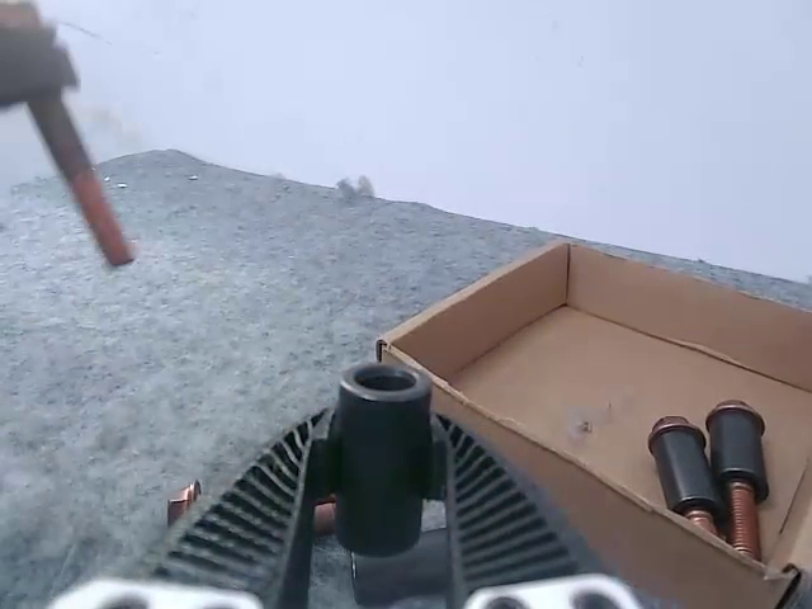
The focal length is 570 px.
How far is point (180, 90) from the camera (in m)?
0.619
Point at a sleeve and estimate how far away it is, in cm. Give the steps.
Location: (381, 468)
Edge pixels: (379, 362), (379, 555)
Size in pixels = 555 - 362 = 193 px
Real size ≈ 3.8 cm
Depth = focal length · real size / size in pixels = 570 · 3.8 / 193 = 11.2 cm
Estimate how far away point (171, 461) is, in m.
0.227
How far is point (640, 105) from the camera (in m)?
0.401
